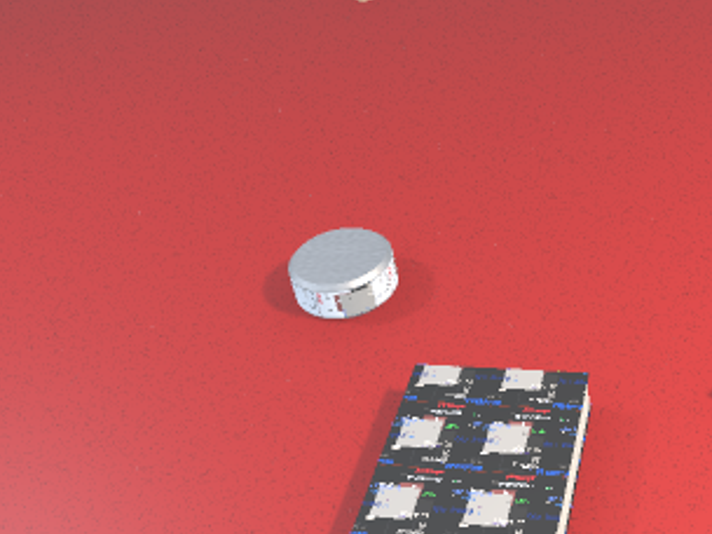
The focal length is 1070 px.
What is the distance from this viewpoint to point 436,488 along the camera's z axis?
66.1 cm

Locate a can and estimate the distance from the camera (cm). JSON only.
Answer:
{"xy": [343, 272], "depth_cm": 85.9}

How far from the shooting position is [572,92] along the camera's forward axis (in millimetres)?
1098

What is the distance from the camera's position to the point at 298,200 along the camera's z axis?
1.028 m

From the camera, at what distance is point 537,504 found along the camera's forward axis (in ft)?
2.074

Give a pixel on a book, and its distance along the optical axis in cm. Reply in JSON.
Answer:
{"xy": [471, 497], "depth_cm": 64.8}
